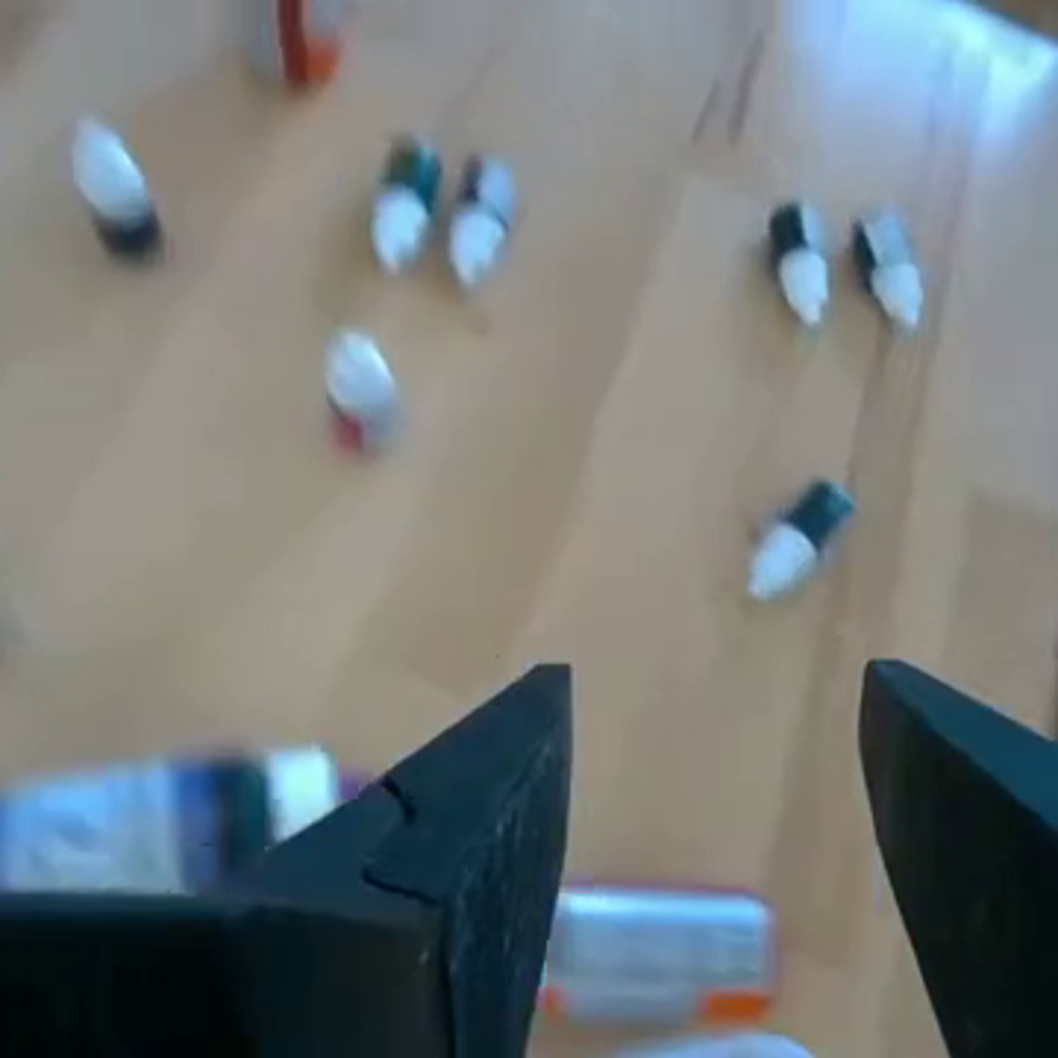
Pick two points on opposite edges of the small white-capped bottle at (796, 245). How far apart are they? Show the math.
Real span ≈ 4.9 cm
Edges: (790, 203), (809, 325)
Span in the image = √((809 - 790)² + (325 - 203)²) = 123 px
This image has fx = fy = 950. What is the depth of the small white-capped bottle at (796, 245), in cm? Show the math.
Depth = focal length × real span / span in the image = 950 × 4.9 / 123 = 37.8 cm
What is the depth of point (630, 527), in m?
0.32
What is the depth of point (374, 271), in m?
0.33
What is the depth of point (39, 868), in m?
0.22
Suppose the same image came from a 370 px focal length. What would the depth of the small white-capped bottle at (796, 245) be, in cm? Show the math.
Depth = focal length × real span / span in the image = 370 × 4.9 / 123 = 14.7 cm
